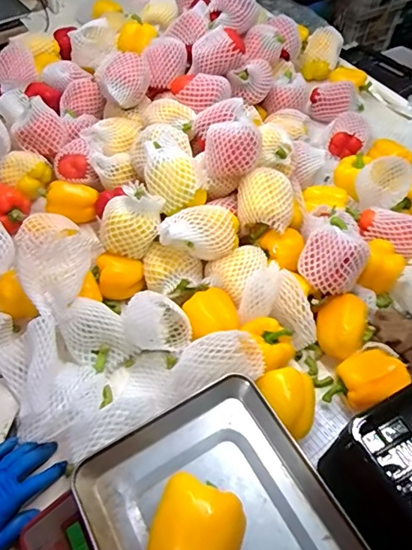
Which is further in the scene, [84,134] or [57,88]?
[57,88]

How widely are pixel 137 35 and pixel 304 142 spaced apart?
49.1 cm

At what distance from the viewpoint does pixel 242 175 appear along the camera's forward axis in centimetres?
80.2

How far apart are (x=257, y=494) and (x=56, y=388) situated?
310 mm

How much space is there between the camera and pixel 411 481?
1.640 ft

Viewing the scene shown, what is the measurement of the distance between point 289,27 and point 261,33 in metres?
0.121

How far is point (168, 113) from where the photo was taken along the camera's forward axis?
88.3 cm

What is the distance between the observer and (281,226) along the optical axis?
0.771m

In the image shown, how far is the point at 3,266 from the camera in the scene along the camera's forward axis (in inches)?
28.88

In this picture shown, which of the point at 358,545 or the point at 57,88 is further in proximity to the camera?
the point at 57,88

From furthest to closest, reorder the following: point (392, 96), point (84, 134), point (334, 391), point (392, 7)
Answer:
point (392, 7) > point (392, 96) > point (84, 134) > point (334, 391)

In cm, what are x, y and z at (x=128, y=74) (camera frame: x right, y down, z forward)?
(-15.4, -40.2, 88.2)

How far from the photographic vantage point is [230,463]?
1.798 feet

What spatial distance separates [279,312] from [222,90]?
18.38 inches

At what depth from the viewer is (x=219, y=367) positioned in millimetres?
603

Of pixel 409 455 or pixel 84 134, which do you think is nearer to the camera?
pixel 409 455

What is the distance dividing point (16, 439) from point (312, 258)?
50.1cm

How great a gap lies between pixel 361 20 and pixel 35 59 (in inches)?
73.35

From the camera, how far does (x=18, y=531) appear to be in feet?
1.860

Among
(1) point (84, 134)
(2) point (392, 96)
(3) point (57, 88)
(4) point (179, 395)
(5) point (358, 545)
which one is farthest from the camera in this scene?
(2) point (392, 96)

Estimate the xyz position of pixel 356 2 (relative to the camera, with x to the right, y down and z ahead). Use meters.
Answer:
(0.732, -1.323, 2.194)

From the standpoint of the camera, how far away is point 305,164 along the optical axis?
911mm

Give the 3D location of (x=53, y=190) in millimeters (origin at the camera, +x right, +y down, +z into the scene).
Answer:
(-280, -155, 816)
